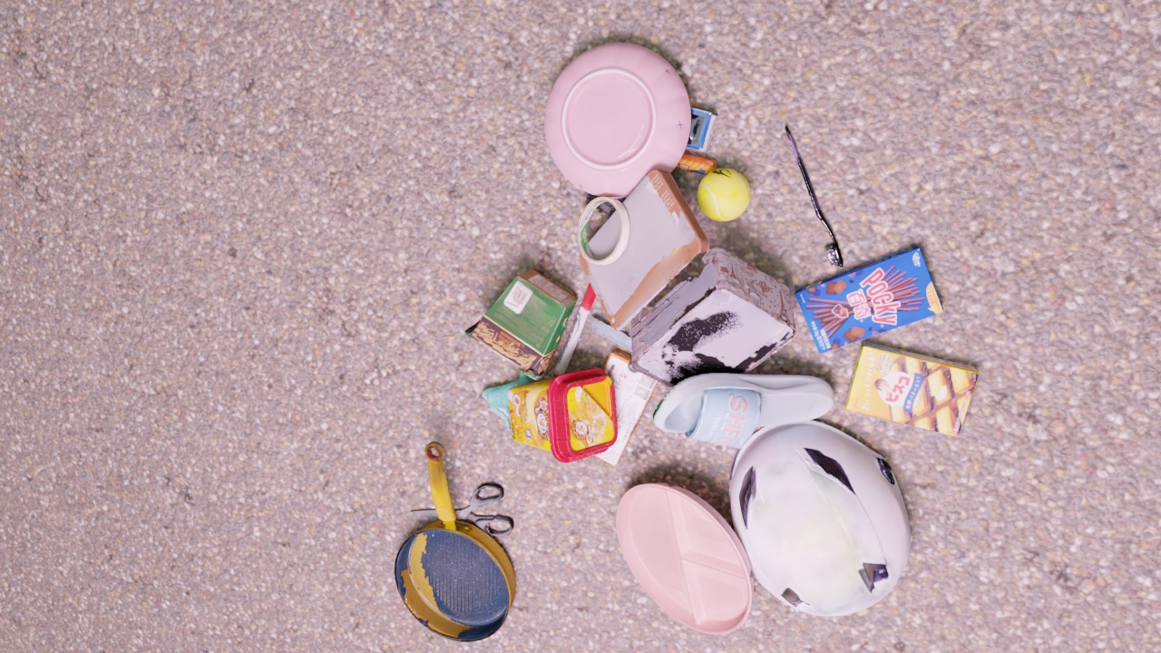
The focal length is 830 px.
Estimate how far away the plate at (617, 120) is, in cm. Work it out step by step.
Edges: (617, 42), (617, 198)
Real size ≈ 19.4 cm
Size in pixels = 198 − 42 = 156 px
Distance from the camera = focal length × real size ÷ size in pixels = 830 × 19.4 ÷ 156 = 103.2 cm
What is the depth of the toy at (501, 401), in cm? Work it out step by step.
Edges: (531, 376), (506, 428)
Real size ≈ 8.4 cm
Size in pixels = √((531 − 506)² + (428 − 376)²) = 58 px
Distance from the camera = focal length × real size ÷ size in pixels = 830 × 8.4 ÷ 58 = 120.2 cm
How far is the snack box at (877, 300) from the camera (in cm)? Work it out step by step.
Edges: (805, 321), (931, 277)
Real size ≈ 16.6 cm
Size in pixels = √((931 − 805)² + (321 − 277)²) = 133 px
Distance from the camera = focal length × real size ÷ size in pixels = 830 × 16.6 ÷ 133 = 103.6 cm
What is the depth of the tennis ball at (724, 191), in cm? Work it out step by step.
Edges: (696, 194), (751, 194)
Real size ≈ 6.8 cm
Size in pixels = 751 − 696 = 55 px
Distance from the camera = focal length × real size ÷ size in pixels = 830 × 6.8 ÷ 55 = 102.6 cm
